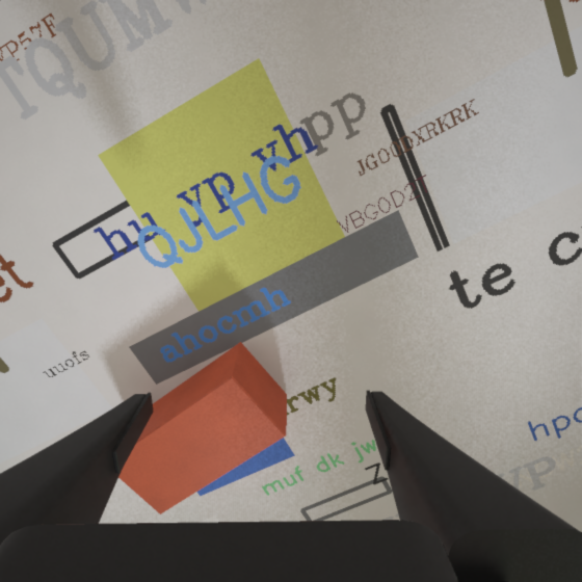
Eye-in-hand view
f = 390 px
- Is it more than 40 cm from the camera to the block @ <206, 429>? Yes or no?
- no
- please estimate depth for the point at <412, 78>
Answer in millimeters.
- about 160 mm
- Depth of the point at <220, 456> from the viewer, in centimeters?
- about 17.9 cm
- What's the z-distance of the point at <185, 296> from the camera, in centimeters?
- about 19.0 cm
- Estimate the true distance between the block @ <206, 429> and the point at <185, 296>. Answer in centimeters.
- about 6.2 cm
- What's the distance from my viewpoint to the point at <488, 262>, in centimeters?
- about 18.5 cm
